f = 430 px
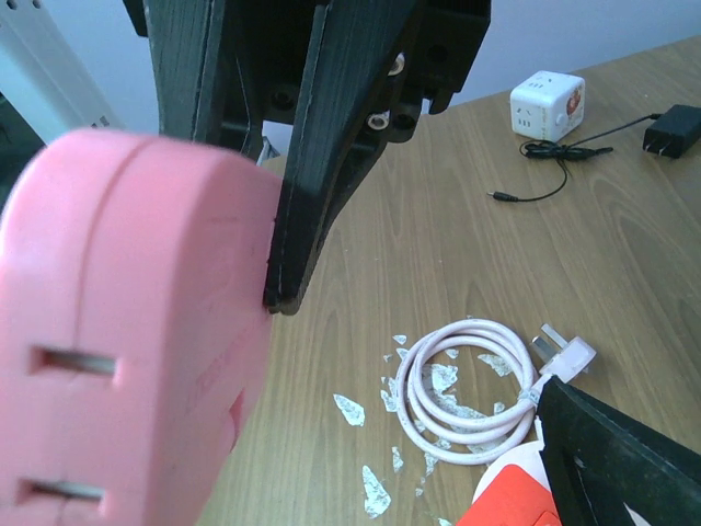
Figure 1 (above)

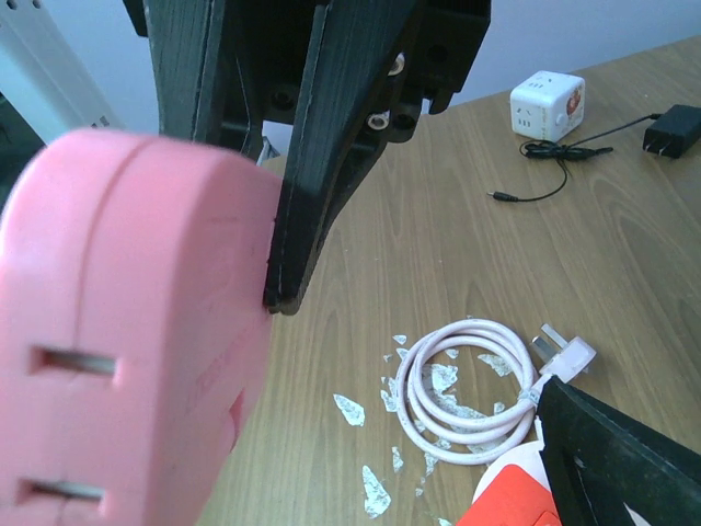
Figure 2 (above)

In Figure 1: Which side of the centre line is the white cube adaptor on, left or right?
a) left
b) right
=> b)
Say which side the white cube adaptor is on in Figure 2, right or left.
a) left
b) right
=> b)
